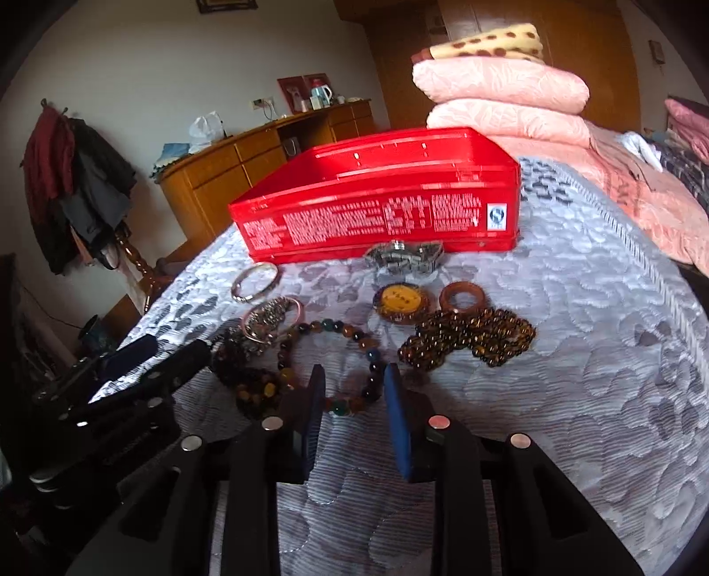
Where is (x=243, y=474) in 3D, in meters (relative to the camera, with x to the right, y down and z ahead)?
(-0.028, 0.043, 0.054)

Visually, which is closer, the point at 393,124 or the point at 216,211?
the point at 216,211

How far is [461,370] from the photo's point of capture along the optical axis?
4.92 inches

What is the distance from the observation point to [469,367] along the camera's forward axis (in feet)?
0.41

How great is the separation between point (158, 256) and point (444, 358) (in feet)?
6.64

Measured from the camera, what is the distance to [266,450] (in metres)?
0.07

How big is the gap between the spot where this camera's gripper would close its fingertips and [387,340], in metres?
0.03

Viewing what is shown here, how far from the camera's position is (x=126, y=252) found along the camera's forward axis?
1.11 m

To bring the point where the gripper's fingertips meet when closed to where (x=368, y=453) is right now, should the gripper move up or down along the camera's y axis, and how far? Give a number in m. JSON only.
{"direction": "down", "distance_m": 0.029}

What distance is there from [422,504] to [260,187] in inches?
11.86

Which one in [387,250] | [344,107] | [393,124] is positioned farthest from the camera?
[393,124]

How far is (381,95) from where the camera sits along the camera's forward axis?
323.0cm

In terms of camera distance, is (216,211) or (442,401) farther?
(216,211)

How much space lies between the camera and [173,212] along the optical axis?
154.3cm

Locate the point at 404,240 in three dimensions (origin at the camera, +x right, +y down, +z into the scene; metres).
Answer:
(0.038, -0.047, 0.202)

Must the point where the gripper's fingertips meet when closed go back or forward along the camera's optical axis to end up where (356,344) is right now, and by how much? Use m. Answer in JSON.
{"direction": "forward", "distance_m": 0.026}

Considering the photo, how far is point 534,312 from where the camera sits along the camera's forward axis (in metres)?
0.14

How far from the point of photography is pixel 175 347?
0.19 m

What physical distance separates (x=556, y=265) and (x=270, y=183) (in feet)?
0.97

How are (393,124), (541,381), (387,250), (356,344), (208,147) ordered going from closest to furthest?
(541,381) → (356,344) → (387,250) → (208,147) → (393,124)

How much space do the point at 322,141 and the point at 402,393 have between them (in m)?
2.54

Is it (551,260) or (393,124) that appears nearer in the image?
(551,260)

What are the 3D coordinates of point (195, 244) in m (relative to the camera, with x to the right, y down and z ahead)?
(-1.129, -0.406, 1.665)

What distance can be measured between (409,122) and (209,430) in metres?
4.32

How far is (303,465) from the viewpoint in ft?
0.21

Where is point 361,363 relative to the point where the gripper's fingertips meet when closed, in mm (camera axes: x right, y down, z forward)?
(3, -3, 15)

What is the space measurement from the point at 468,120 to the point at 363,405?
3.337ft
